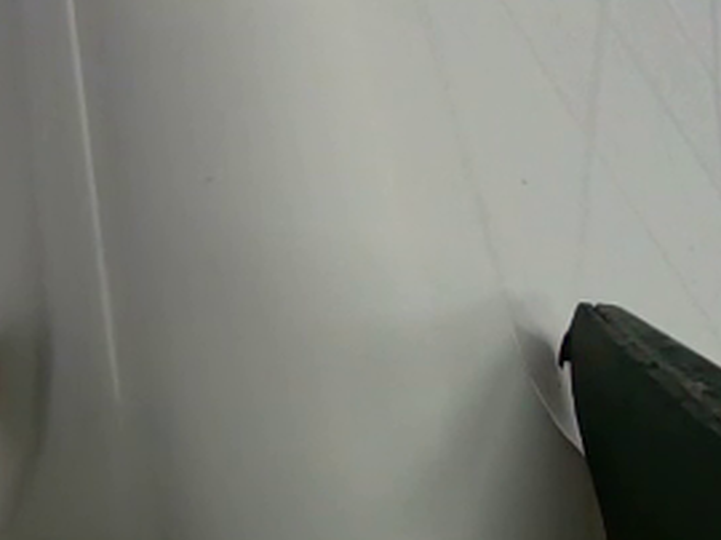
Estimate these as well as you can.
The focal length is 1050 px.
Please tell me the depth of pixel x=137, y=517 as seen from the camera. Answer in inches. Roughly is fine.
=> 5in
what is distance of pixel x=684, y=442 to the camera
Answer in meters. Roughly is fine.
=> 0.11m
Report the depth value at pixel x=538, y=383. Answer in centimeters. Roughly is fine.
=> 16cm
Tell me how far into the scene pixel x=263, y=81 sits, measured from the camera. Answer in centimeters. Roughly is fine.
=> 15cm
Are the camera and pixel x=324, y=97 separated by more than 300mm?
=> No
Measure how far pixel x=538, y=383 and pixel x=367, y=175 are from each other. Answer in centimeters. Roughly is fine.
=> 4cm
